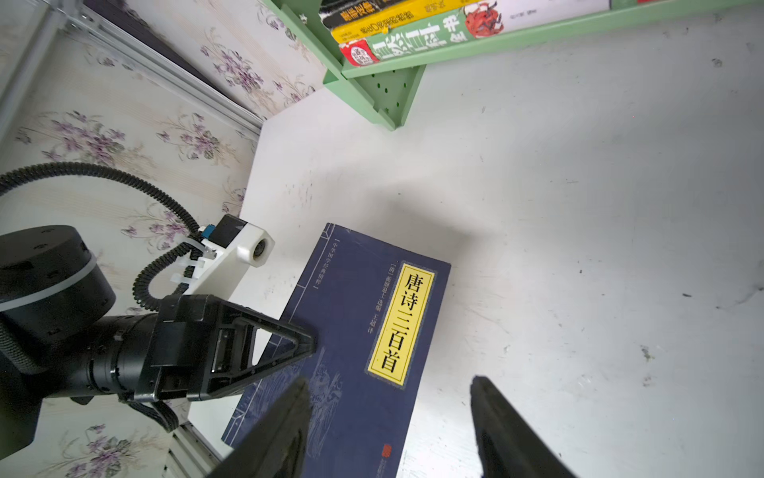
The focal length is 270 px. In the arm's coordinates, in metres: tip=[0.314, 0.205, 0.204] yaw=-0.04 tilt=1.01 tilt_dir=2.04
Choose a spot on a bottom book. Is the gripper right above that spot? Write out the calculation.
Bottom book: at (367, 296)
Going straight down, the gripper lands at: (518, 363)
Offset right in the image ≈ -0.101 m
Offset up in the image ≈ 0.054 m
Image right, in the arm's axes = (cos(yaw), sin(yaw)) = (cos(-0.04), sin(-0.04)) = (0.999, -0.040)
Image up, in the arm's axes = (-sin(yaw), cos(yaw)) = (0.040, 0.999)
Move = offset right × image right + offset up × image up = -0.101 × (0.999, -0.040) + 0.054 × (0.040, 0.999) = (-0.099, 0.058) m
New position = tip + move = (0.314, 0.205) + (-0.099, 0.058) = (0.215, 0.263) m
Distance to move = √((-0.099)² + 0.058²) = 0.115 m
Lined up (within 0.02 m)? 0.115 ≥ 0.02, so no
